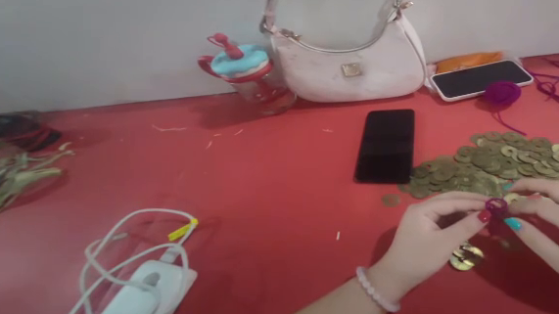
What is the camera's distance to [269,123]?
581 millimetres

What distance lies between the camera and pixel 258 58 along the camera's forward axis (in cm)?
48.2

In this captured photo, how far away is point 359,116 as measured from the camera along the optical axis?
49.0cm

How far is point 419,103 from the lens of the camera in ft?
1.474

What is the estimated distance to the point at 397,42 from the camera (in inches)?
14.85

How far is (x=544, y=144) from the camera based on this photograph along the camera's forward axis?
32.4 cm

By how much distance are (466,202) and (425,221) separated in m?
0.045

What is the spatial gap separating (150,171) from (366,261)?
414 mm

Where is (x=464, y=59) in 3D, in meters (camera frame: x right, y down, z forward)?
(0.309, -0.216, 0.441)

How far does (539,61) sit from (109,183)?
2.560ft

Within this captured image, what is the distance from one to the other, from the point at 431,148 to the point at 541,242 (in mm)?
198

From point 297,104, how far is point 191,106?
26.3cm

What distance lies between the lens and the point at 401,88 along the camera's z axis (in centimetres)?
45.0

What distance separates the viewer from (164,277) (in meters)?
0.430

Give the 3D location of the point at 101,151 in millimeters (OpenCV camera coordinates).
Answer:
(-325, -26, 728)

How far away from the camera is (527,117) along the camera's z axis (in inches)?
14.07

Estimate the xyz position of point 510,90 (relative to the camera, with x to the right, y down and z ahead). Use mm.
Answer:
(317, -116, 352)
